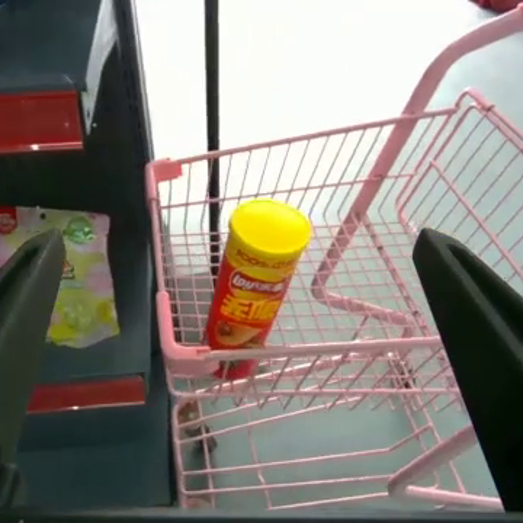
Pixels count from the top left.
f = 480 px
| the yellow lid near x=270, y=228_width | 2.5in |
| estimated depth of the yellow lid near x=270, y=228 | 15.7in |
